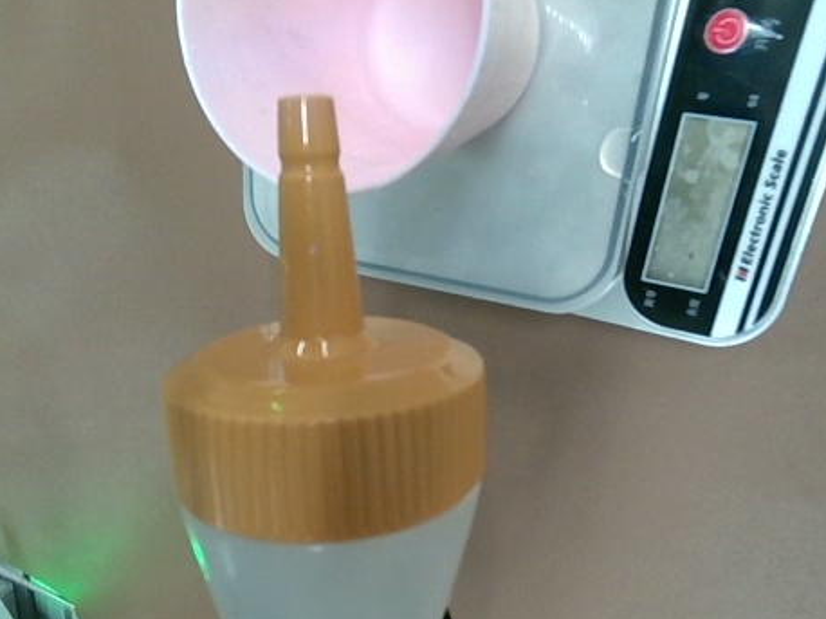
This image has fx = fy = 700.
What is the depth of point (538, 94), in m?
0.214
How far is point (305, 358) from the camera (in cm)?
9.5
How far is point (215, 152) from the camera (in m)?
0.313
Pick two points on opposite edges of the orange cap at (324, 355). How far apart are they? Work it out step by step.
Real size ≈ 5.8 cm
Endpoints: (324, 98), (324, 540)
Size in pixels = 540 - 98 = 442 px
